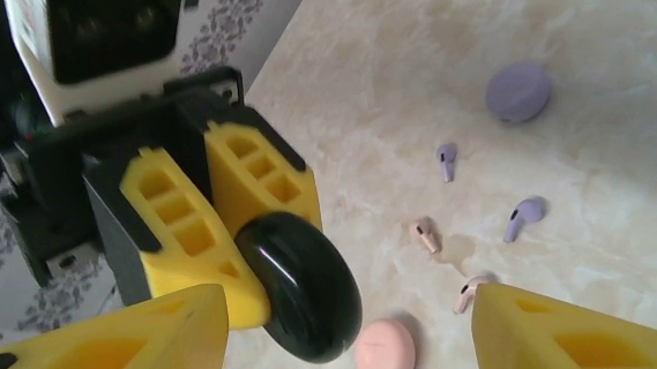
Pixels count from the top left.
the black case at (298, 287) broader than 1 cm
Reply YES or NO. YES.
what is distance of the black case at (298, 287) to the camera Roughly 12.6 cm from the viewpoint.
